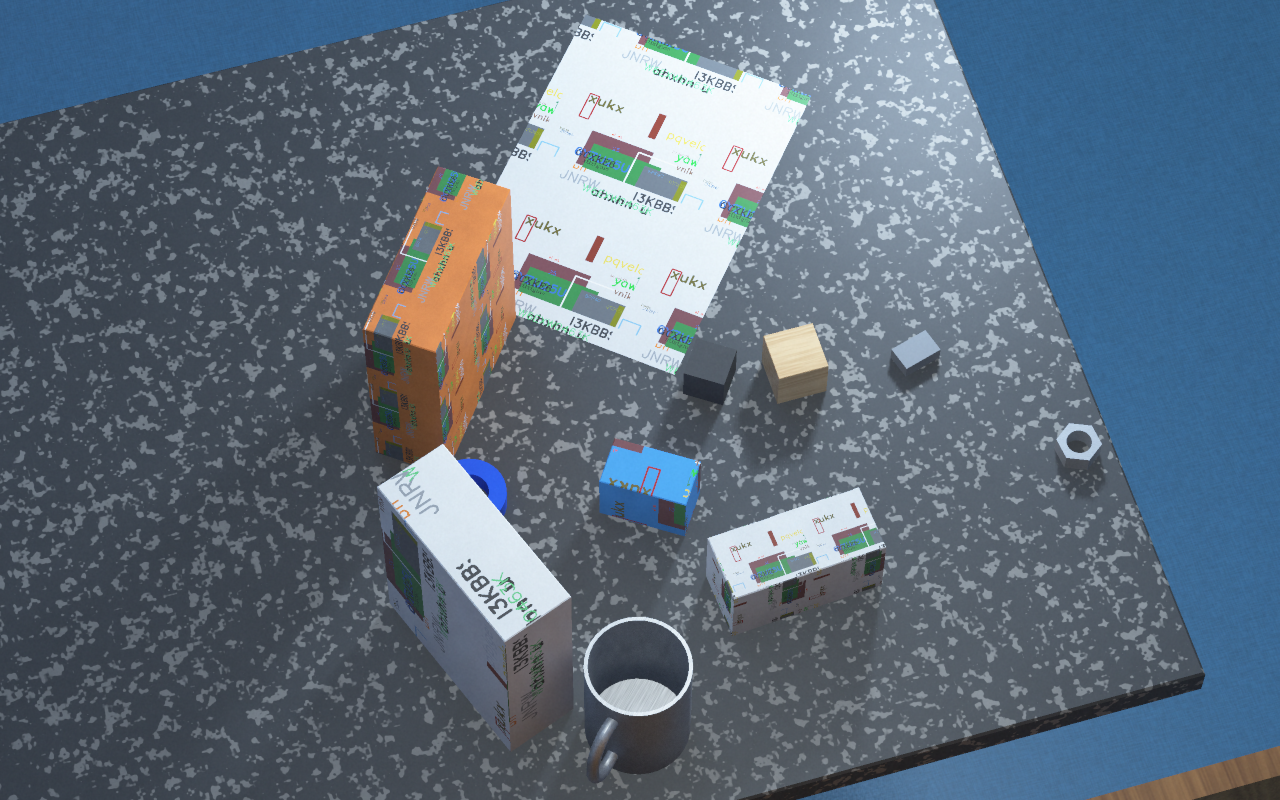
Across, is the sheet of paper bigger than 0.1 m? Answer in JSON.
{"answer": true}
how far between the block at pixel x=915, y=353 and the sheet of paper at pixel x=639, y=189
Give it in meters. Answer in JSON.
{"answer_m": 0.28}
What distance is the box at pixel x=477, y=597 from the camera at, in meters? Answer in JSON.
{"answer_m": 3.02}
